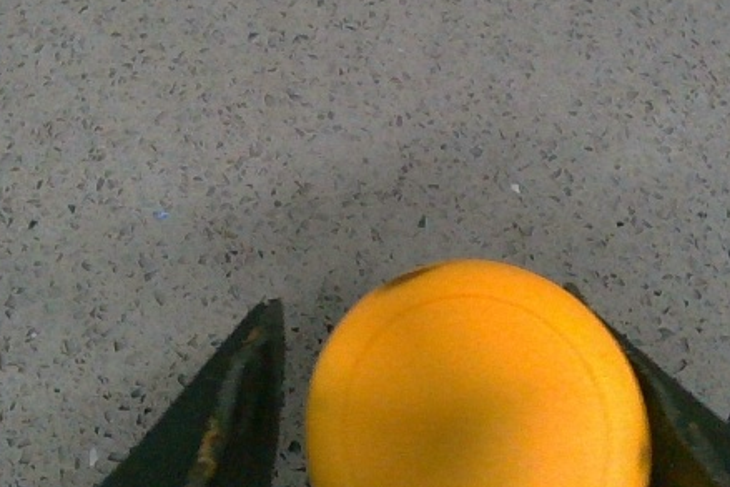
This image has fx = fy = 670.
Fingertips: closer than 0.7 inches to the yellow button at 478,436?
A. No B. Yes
A. No

